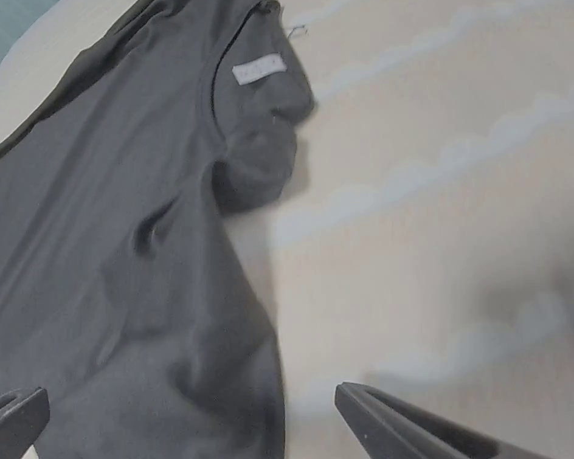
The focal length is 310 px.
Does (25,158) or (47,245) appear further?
(25,158)

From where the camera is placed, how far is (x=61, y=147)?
0.852 ft

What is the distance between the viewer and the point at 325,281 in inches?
5.50

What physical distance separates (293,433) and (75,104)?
369 millimetres

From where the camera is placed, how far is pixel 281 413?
0.116m

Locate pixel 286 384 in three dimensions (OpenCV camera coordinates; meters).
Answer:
(0.002, 0.063, 0.124)

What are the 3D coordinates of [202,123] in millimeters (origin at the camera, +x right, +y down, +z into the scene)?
(-53, -71, 199)

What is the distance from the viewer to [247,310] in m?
0.134

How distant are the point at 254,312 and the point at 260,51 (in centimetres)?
17.6

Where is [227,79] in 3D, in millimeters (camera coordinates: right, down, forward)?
(-37, -105, 208)

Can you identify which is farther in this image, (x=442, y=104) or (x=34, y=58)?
(x=34, y=58)

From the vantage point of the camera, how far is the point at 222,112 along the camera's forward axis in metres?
0.196

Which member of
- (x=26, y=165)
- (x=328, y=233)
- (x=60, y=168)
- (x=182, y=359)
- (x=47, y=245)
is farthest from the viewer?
(x=26, y=165)

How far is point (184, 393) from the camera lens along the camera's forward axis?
4.81 inches

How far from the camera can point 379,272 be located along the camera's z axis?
13.5 centimetres

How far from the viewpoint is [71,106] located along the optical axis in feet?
0.949

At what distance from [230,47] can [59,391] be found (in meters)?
0.270

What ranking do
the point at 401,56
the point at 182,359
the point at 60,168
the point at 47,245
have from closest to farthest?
the point at 182,359
the point at 401,56
the point at 47,245
the point at 60,168

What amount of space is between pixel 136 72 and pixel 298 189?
22.0 cm

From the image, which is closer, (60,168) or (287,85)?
(287,85)

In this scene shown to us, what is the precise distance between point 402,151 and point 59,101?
37.6 cm

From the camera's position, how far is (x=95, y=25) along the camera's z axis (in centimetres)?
41.6

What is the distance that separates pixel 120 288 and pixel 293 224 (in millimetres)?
104
